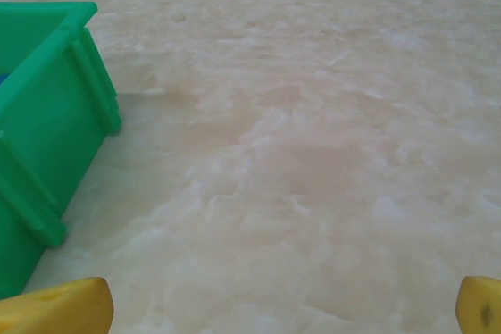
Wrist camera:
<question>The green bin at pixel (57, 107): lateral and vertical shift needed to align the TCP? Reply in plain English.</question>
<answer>The alignment correction needed for the green bin in the end effector's frame is 12.2 centimeters left and 1.7 centimeters up.</answer>
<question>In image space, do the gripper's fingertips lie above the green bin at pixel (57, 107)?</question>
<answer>No.</answer>
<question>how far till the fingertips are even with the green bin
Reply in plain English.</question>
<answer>To be level with the green bin, the gripper must still advance 11.4 centimeters.</answer>
